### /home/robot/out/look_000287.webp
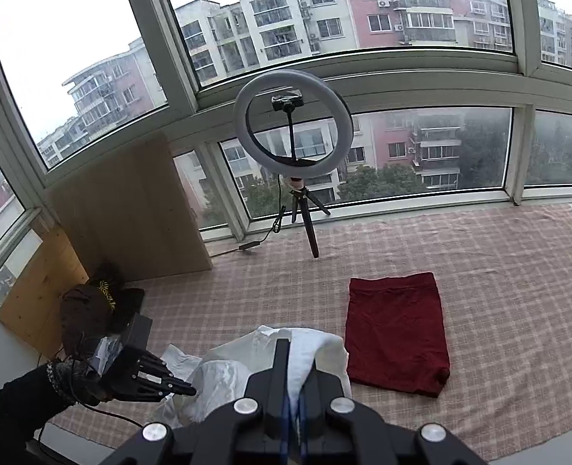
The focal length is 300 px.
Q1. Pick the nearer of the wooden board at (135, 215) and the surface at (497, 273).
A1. The surface at (497, 273).

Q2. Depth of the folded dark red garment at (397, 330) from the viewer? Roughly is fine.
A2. 55 cm.

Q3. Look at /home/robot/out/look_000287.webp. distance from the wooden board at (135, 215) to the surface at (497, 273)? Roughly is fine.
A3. 101 cm.

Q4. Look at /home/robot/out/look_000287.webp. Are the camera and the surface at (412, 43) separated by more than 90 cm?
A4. No.

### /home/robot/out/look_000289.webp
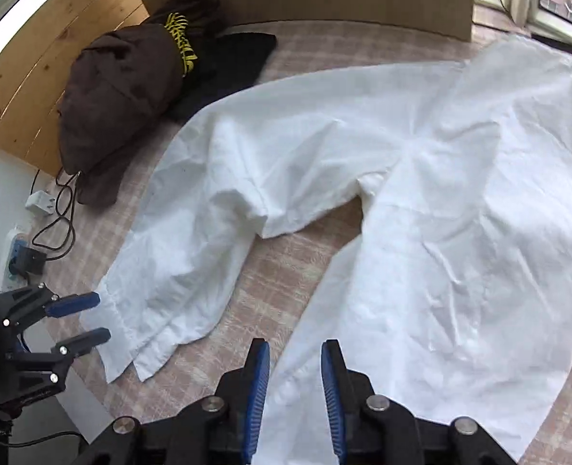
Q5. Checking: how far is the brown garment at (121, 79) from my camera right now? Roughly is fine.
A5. 26 cm.

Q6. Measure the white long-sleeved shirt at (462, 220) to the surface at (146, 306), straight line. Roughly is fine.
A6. 25 cm.

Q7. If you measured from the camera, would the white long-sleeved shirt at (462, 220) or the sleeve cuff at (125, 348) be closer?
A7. The white long-sleeved shirt.

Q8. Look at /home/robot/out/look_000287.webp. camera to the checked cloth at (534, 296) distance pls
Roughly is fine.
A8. 50 cm.

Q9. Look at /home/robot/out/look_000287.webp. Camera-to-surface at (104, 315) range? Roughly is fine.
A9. 77 cm.

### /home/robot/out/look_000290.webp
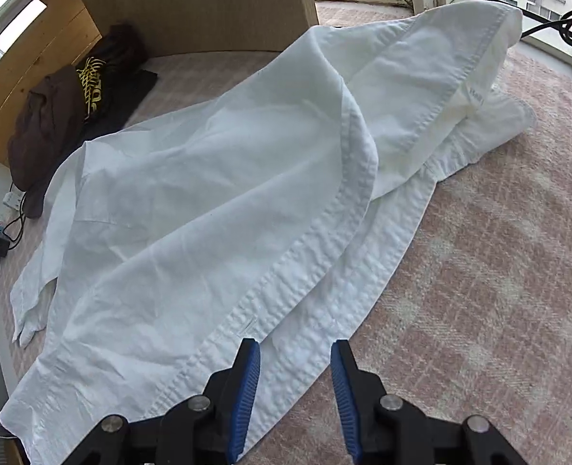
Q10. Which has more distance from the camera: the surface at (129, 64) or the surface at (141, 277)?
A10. The surface at (129, 64).

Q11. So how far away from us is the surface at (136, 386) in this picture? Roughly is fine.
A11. 14 cm.

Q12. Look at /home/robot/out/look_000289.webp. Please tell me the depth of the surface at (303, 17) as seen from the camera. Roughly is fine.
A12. 32 cm.

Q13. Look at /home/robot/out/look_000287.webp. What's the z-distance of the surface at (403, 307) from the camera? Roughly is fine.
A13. 59 cm.

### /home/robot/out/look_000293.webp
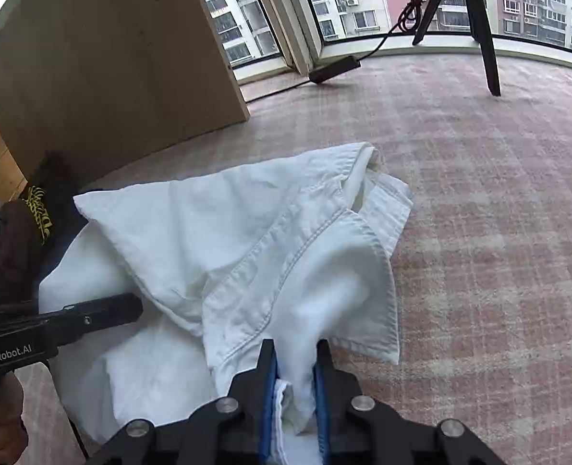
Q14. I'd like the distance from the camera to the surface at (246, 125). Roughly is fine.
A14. 36 cm.

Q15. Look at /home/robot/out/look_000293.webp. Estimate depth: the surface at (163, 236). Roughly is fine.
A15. 16 cm.

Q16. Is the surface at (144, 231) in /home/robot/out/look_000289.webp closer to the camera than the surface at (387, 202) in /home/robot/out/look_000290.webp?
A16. No.

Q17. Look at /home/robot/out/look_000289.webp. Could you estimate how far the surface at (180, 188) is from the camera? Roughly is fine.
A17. 26 cm.

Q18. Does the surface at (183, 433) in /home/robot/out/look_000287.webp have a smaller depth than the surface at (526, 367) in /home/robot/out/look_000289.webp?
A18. Yes.

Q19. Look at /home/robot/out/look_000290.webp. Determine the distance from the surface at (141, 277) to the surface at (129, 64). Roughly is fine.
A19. 44 cm.

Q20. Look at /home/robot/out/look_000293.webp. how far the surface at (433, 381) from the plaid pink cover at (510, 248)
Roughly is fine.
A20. 11 cm.

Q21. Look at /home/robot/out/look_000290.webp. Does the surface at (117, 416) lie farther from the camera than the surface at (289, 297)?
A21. No.

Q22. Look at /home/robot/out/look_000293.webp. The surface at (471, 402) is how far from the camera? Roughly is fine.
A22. 12 cm.

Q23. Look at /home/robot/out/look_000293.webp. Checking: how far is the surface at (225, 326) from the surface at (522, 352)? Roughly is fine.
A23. 17 cm.

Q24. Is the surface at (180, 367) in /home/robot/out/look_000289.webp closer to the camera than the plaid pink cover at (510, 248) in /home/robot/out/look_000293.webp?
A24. No.

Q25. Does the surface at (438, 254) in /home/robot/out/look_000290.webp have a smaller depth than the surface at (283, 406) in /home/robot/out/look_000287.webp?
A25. No.

